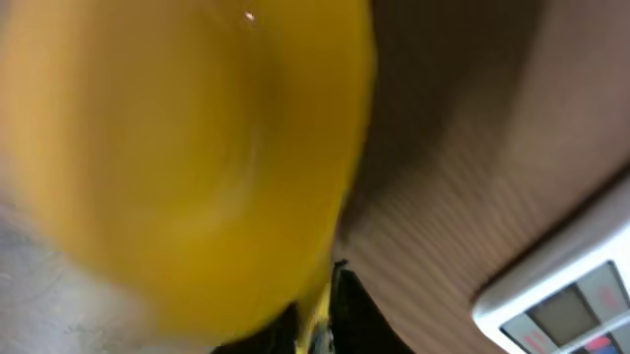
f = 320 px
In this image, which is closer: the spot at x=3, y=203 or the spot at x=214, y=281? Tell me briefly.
It's the spot at x=3, y=203.
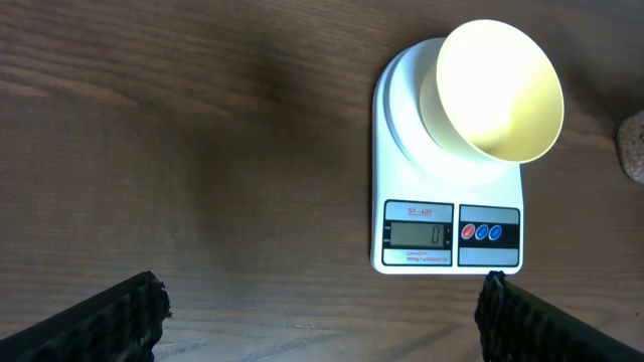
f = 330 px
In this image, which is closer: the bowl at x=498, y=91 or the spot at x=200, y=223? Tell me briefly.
It's the spot at x=200, y=223.
